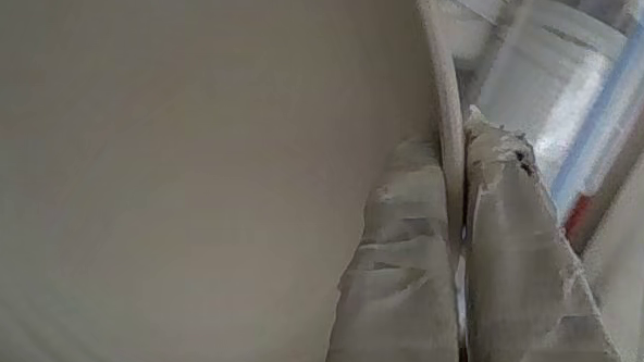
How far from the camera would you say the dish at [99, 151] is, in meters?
roughly 0.206 meters
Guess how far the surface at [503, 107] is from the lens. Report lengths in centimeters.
roughly 40.1 centimeters
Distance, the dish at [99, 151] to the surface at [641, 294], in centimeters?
roughly 60.0 centimeters
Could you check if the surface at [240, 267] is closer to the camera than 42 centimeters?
yes
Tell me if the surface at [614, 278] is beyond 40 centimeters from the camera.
yes
